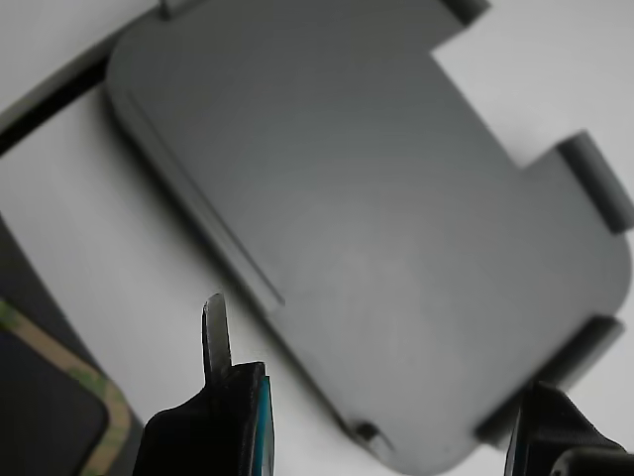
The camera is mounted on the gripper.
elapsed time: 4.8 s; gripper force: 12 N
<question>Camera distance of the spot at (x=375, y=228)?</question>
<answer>Approximately 11.9in</answer>
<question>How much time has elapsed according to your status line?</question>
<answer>The elapsed time is 4.8 s.</answer>
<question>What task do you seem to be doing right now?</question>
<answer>Possibly reaching for a plastic part</answer>
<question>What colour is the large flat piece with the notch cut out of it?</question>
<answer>It is grey.</answer>
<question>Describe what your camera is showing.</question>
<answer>A flat plastic piece with rounded corners, raised tabs and a cut-out notch lies on a pale surface above two gripper fingers, with part of a dark object with a tan and green border at the lower left.</answer>
